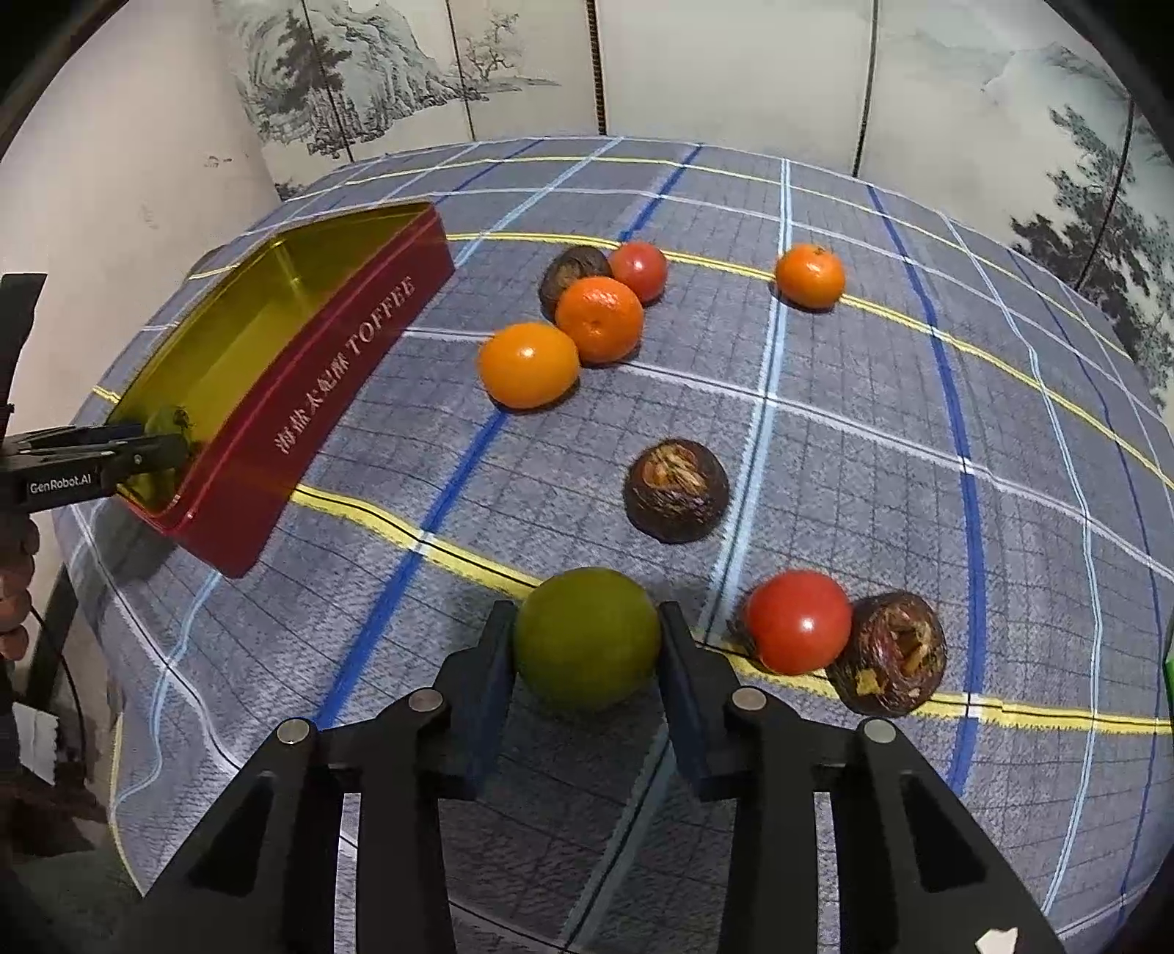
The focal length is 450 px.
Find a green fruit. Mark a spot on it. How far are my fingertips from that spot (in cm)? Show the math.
Where the fingertips would meet: pixel (587, 622), depth ≈ 12.9 cm
Green fruit: pixel (588, 627), depth ≈ 9.7 cm
Ahead = object depth - fingertip depth = 9.7 - 12.9 = -3.2 cm
Right of the fingertips ≈ 0.0 cm
Down from the fingertips ≈ -0.8 cm
Distance = √(ahead² + right² + down²) = √((-3.2)² + 0.0² + (-0.8)²) = 3.3 cm
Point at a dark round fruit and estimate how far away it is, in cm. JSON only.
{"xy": [577, 263], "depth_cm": 19.7}
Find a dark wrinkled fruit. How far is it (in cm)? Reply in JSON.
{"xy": [890, 667], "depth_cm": 9.9}
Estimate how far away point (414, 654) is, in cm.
13.4
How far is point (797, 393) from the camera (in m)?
0.180
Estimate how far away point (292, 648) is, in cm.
13.5
